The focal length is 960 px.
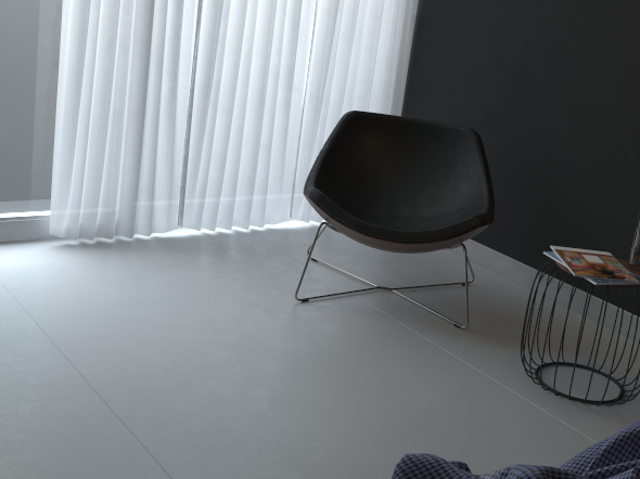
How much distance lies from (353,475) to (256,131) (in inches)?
86.2

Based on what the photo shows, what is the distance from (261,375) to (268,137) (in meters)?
1.67

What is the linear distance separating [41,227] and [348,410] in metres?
1.79

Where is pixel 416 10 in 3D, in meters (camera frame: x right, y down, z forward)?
(0.49, -1.16, 4.80)

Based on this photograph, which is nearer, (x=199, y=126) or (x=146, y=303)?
(x=146, y=303)

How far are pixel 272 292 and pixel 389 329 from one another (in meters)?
0.53

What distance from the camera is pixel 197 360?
3208 mm

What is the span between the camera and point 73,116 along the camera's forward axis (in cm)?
394

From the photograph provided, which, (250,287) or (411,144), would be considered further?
(411,144)

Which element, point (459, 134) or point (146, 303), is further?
point (459, 134)

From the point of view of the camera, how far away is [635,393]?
3.39 meters

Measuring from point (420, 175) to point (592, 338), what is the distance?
3.29 feet

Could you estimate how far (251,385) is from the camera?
3085 mm

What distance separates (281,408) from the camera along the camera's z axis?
9.73 feet

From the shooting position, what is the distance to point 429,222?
4.01m

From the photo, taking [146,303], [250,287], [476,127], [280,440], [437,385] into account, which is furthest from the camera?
[476,127]

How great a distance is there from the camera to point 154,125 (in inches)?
164

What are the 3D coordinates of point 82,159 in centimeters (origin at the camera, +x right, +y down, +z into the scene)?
(-100, -34, 404)

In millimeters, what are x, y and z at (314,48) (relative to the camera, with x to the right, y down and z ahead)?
(-29, -922, 4572)

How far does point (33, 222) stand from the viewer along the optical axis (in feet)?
13.4

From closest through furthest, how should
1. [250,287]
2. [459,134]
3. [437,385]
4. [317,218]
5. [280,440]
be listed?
[280,440] → [437,385] → [250,287] → [459,134] → [317,218]

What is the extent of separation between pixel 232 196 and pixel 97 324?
1.30m

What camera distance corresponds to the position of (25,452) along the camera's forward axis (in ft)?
8.38
